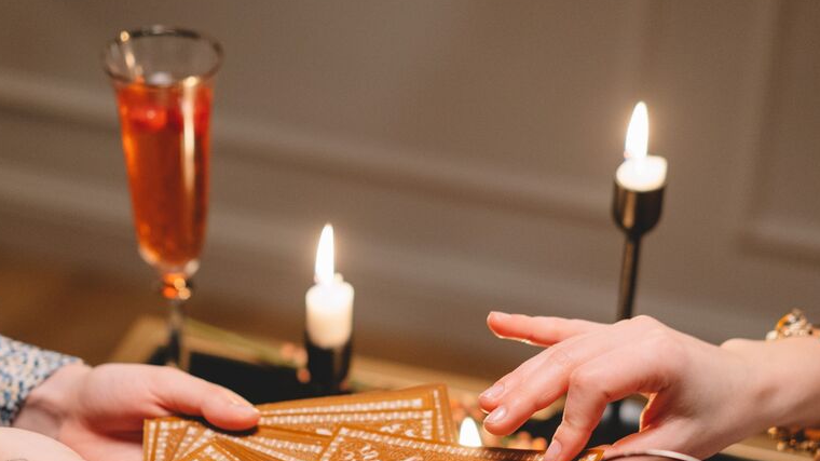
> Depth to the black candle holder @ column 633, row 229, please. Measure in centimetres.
91.1 centimetres
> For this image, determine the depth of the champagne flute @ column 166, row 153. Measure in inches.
37.2 inches
